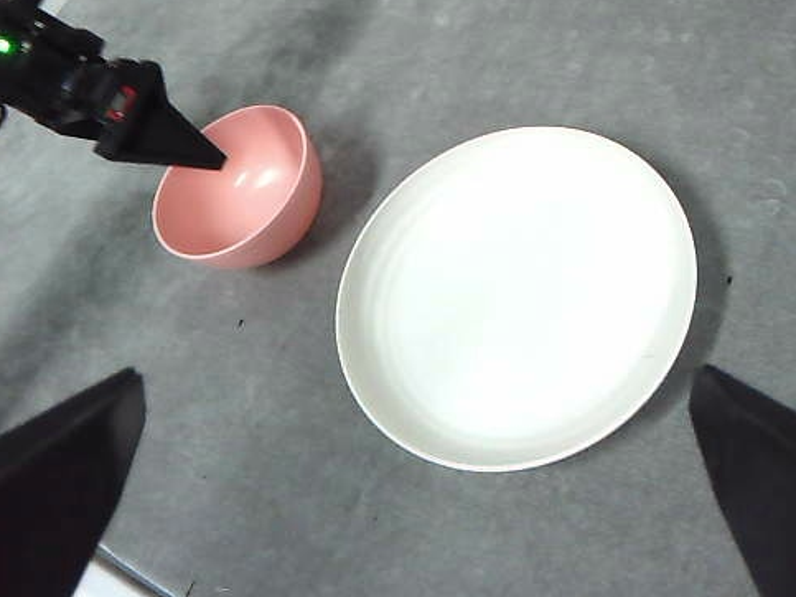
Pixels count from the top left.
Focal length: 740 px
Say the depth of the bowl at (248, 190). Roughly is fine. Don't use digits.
fifty-four centimetres

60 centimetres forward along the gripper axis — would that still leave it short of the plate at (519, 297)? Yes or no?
no

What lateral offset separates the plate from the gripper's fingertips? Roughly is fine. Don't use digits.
right by six centimetres

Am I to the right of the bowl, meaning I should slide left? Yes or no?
yes

